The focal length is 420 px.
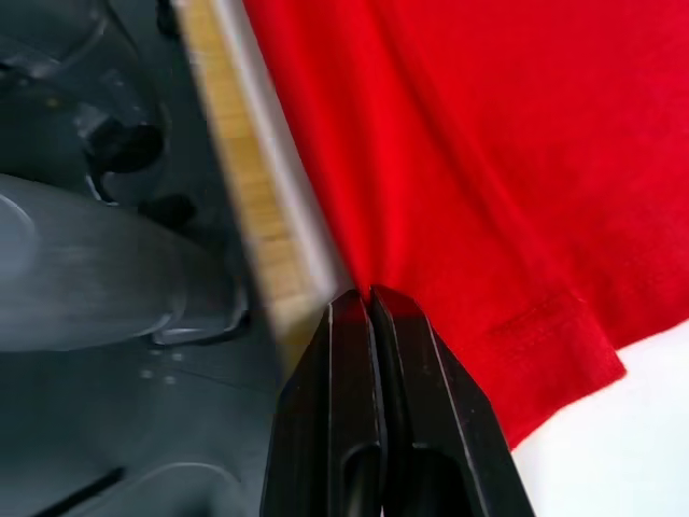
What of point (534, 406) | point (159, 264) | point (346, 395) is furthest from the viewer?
point (159, 264)

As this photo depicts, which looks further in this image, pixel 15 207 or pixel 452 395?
pixel 15 207

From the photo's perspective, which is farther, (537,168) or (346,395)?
(537,168)

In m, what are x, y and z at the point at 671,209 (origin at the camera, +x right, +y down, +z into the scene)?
(0.084, -0.012, 0.108)

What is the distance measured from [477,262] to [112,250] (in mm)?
248

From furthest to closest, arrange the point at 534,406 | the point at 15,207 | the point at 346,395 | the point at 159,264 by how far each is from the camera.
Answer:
the point at 159,264, the point at 15,207, the point at 534,406, the point at 346,395

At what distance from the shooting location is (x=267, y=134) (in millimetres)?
112

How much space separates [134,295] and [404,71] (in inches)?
10.19

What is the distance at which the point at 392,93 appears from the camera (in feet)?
0.372

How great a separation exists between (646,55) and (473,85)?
0.054 meters

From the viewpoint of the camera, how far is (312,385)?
6.5cm

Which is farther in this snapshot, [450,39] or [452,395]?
[450,39]

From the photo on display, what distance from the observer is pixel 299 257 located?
10.1 cm

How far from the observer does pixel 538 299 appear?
0.100 metres

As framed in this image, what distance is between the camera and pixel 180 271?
35.7cm

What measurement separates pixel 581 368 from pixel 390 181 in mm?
62

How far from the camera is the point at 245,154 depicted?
0.112m

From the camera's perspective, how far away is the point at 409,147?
0.363 ft

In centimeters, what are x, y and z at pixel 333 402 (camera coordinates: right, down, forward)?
(-0.2, 2.1, 6.1)

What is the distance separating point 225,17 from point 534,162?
9.7 cm

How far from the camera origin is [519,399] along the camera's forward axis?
94 mm

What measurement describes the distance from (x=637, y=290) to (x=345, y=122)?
8.4cm

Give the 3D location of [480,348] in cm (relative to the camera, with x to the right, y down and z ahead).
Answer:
(3.1, 2.1, 9.7)
